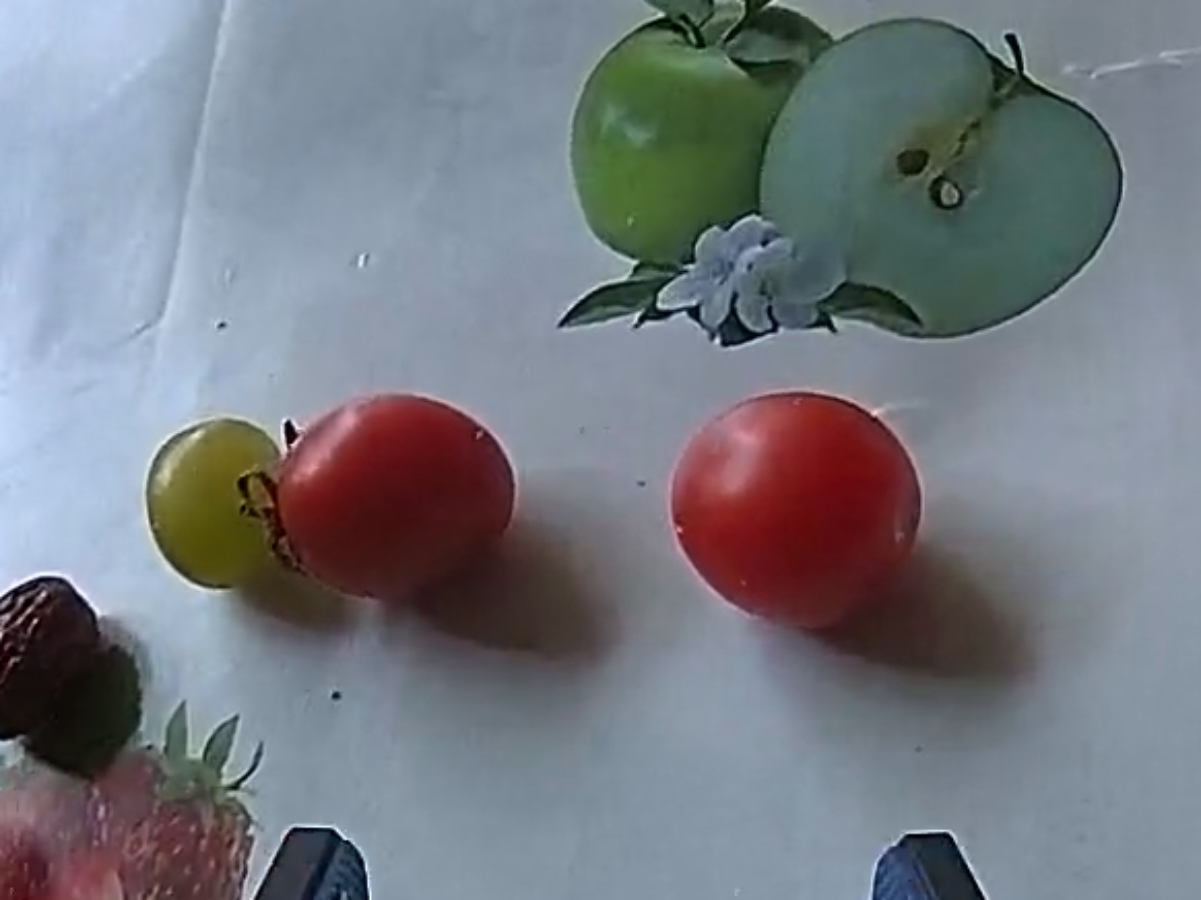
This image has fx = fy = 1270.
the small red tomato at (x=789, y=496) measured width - 0.030 m.
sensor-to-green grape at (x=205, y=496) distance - 0.190 m.
